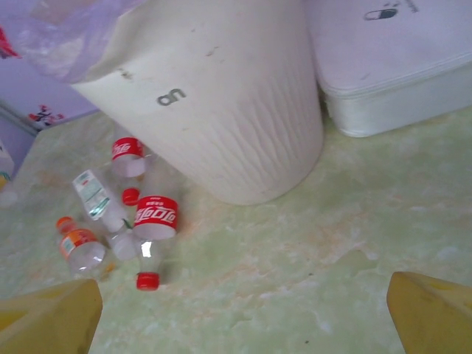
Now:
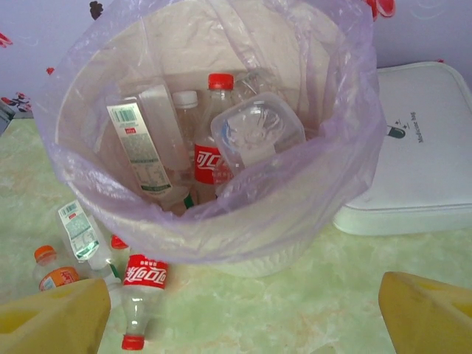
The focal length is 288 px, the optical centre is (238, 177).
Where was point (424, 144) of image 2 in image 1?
[420, 12]
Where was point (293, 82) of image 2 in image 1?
out of view
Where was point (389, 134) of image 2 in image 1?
[379, 18]
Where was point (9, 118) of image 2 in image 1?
[37, 133]
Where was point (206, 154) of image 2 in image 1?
hidden
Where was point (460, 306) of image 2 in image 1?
on the gripper
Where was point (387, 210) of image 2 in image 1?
[388, 82]
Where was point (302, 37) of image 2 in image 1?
out of view
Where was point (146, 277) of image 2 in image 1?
[153, 216]
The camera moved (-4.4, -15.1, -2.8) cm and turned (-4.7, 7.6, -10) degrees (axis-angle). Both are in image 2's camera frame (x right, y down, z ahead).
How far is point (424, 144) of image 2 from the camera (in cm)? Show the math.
In image 1: (420, 12)
Lens distortion: small
Without the rotation = (420, 12) rotated by (4.7, -7.6, 10) degrees = (403, 24)
Parallax in y = 24 − 144 = -120 px
Pixels from centre = 24 − 177 = -153 px
Depth = (focal length × move down − pixels from centre × move ahead) ÷ parallax = (288 × (-15.1) − (-153) × (-2.8)) ÷ (-120) = (-4348.8 − 428.4) ÷ (-120) = -4777.2 ÷ (-120) = 39.8 cm
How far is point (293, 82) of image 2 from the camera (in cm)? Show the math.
In image 1: out of view, so can't triangulate
Estimated depth ≈ 33.2 cm
